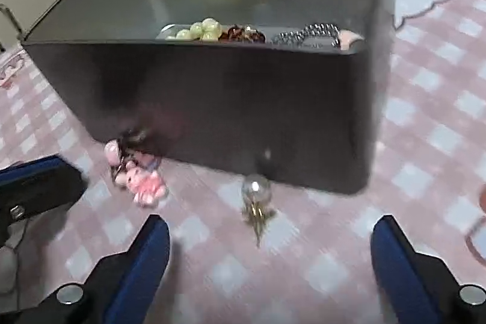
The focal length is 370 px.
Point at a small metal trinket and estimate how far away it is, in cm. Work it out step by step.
Location: (255, 190)
Opposite edges: (251, 175), (263, 234)
Size in the image = sqrt((263 - 251)^2 + (234 - 175)^2) = 60 px
True size ≈ 2.3 cm
Distance = focal length * true size / size in the image = 370 * 2.3 / 60 = 14.2 cm
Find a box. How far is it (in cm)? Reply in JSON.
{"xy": [275, 111], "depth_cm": 10.8}
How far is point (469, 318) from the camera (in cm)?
6.3
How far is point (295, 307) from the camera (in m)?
0.112
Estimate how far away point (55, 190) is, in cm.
13.9
